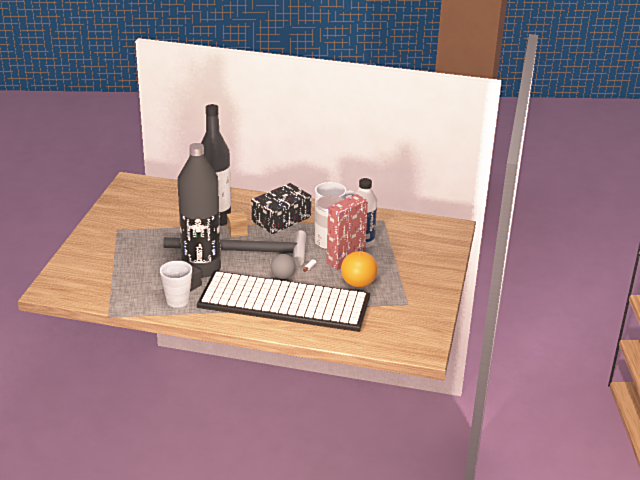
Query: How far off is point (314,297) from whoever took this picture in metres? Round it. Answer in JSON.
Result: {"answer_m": 2.4}
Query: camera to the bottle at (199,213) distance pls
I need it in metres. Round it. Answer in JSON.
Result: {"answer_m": 2.3}
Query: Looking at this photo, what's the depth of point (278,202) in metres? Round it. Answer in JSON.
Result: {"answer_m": 2.6}
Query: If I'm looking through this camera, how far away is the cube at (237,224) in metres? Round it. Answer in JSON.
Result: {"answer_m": 2.6}
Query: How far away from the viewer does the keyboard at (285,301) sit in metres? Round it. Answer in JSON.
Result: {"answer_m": 2.3}
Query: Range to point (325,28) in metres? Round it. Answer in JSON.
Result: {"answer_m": 4.8}
